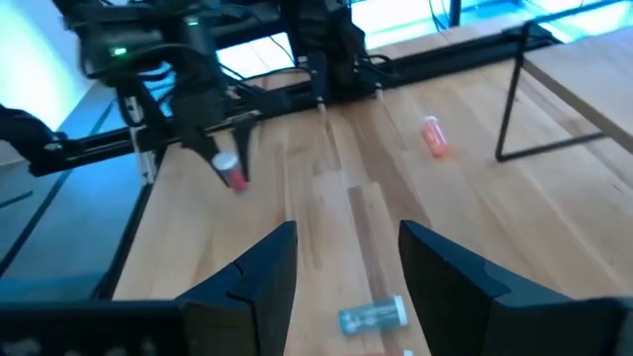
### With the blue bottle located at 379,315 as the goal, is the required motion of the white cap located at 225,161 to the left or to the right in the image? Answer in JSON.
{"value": "right"}

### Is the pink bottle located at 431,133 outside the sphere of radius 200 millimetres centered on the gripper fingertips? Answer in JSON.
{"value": true}

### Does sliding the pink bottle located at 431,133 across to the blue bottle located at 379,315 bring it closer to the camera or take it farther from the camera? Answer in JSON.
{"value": "closer"}

